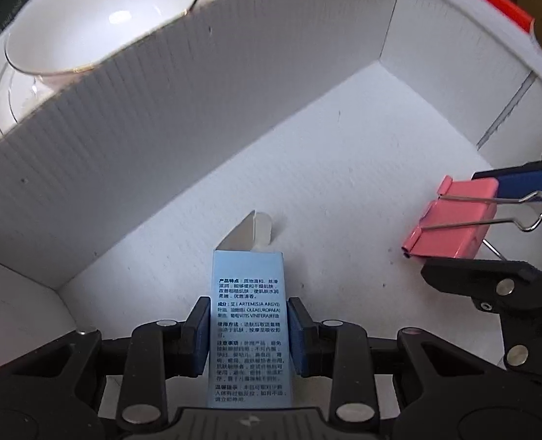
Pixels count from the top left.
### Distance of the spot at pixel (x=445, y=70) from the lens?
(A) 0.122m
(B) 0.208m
B

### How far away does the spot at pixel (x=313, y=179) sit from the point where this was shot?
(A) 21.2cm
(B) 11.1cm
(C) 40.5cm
A

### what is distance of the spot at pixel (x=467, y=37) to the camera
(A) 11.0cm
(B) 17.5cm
B

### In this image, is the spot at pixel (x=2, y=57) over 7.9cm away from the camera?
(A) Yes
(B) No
A

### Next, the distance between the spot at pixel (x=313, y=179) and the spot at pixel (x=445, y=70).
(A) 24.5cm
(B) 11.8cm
B

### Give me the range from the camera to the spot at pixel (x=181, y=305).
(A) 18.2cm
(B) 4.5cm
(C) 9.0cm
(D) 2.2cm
A

